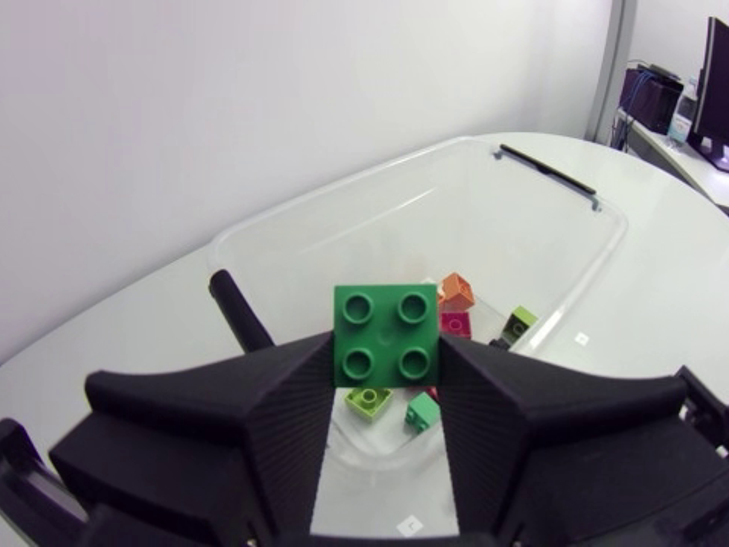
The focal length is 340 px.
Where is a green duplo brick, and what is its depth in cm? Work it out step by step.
Position in the image: (388, 324)
Endpoints: (334, 335), (438, 335)
Size in the image = 438 − 334 = 104 px
Actual size ≈ 3.0 cm
Distance from the camera = focal length × actual size ÷ size in the image = 340 × 3.0 ÷ 104 = 9.8 cm
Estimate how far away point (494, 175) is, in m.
0.329
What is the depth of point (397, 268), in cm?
34.7
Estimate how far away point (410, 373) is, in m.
0.095
